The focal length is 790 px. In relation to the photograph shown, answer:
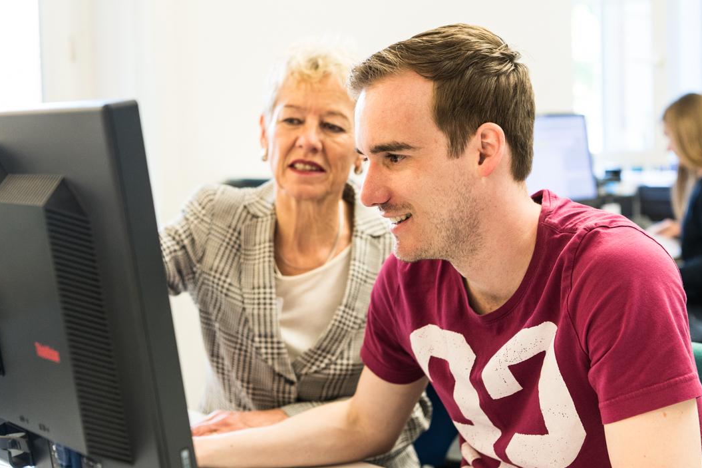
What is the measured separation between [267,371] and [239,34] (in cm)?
168

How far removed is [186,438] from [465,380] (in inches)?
22.4

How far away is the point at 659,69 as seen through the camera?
4499 mm

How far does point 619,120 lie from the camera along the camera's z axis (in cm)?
476

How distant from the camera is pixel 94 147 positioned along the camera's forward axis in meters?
0.60

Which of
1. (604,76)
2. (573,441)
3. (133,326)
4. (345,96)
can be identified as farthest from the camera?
(604,76)

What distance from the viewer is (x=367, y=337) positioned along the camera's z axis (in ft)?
4.18

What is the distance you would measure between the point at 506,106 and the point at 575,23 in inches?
155

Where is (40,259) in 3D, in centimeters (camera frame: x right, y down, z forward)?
(-26, 2, 65)

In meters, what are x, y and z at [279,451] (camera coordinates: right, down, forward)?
(-0.11, 0.32, 1.20)

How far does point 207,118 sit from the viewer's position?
279cm

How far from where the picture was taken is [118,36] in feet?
8.81

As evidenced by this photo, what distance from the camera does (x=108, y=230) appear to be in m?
0.61

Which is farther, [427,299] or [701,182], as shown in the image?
[701,182]

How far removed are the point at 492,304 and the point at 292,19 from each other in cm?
213

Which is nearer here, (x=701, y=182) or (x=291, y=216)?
(x=291, y=216)

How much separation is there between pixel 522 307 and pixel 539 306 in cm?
3

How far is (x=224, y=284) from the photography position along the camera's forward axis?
155cm

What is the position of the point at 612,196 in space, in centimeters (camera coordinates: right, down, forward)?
(128, -19, 389)

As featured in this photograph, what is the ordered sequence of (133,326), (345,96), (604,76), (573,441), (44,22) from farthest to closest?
(604,76) → (44,22) → (345,96) → (573,441) → (133,326)

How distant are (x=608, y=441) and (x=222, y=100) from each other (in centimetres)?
219

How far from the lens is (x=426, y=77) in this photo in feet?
3.45

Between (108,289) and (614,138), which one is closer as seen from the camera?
(108,289)
